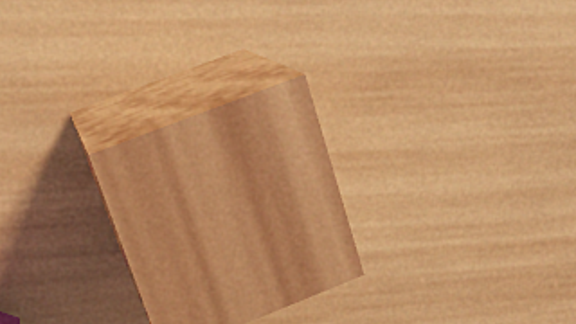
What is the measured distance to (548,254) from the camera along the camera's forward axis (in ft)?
0.607

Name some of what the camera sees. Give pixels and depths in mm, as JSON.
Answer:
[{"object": "cube", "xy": [220, 195], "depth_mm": 126}]

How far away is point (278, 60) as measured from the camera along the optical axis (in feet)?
0.519

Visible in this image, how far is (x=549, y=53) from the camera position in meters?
0.175

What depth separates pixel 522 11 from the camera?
171 millimetres

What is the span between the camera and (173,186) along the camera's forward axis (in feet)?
0.406

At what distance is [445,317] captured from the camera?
0.181 meters
